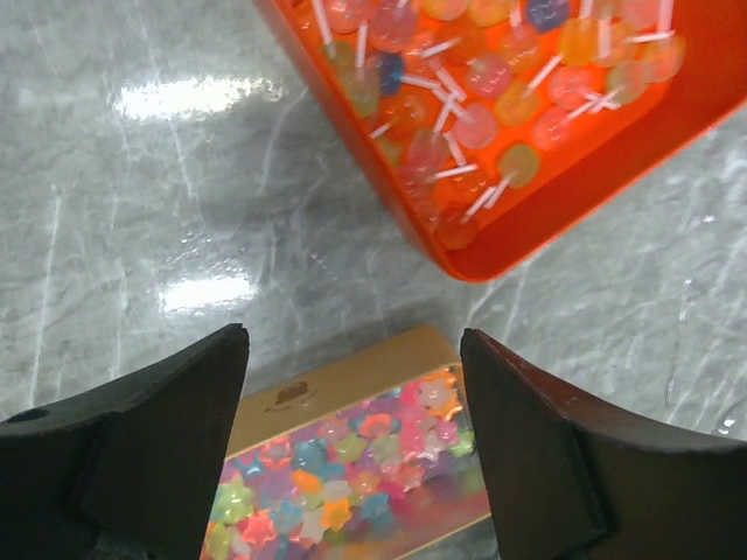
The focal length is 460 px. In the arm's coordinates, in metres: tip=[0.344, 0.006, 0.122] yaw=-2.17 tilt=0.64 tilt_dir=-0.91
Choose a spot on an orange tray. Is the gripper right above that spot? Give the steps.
Orange tray: at (619, 145)
Spot straight below the gripper: (319, 260)
Offset right in the image ≈ 0.164 m
Offset up in the image ≈ 0.065 m
Image right, in the arm's axes = (cos(yaw), sin(yaw)) = (cos(-2.17), sin(-2.17)) = (-0.564, -0.826)
Image up, in the arm's axes = (-sin(yaw), cos(yaw)) = (0.826, -0.564)
Move = offset right × image right + offset up × image up = 0.164 × (-0.564, -0.826) + 0.065 × (0.826, -0.564) = (-0.039, -0.172) m
New position = tip + move = (0.344, 0.006) + (-0.039, -0.172) = (0.305, -0.166) m
Distance to move = √((-0.039)² + (-0.172)²) = 0.176 m
Lined up (within 0.02 m)? 0.176 ≥ 0.02, so no
